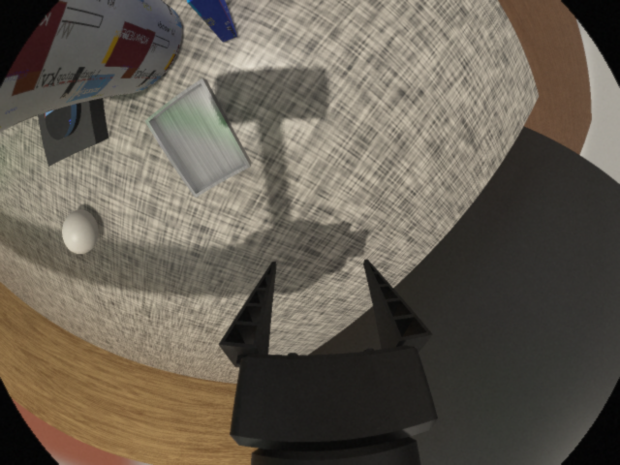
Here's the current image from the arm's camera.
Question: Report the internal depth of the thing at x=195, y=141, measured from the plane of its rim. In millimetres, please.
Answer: 8

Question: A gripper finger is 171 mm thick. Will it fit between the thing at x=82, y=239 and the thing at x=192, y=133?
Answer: No

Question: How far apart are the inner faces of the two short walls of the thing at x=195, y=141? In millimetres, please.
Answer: 62

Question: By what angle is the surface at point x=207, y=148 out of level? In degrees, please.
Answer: 0

